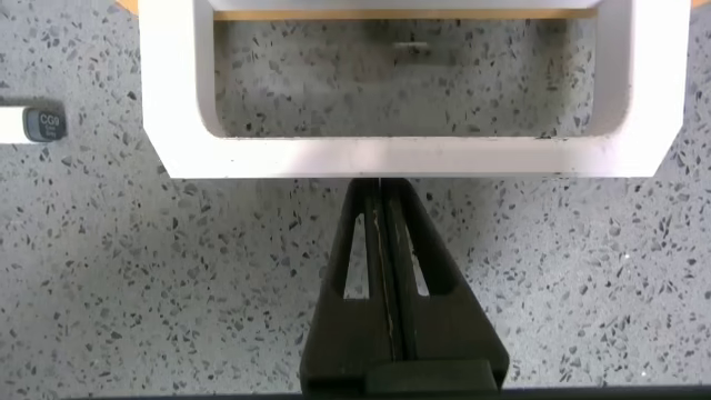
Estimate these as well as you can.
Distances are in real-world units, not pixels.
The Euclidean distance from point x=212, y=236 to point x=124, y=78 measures 7.1cm.
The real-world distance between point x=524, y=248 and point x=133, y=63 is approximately 17.1cm.
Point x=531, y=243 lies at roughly 14.2cm from the camera.
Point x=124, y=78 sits 14.0cm from the camera.
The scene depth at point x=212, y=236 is 14.4cm.
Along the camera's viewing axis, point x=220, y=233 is 14.4cm out.
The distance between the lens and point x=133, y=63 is 14.0cm.
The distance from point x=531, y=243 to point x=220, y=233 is 12.5cm.
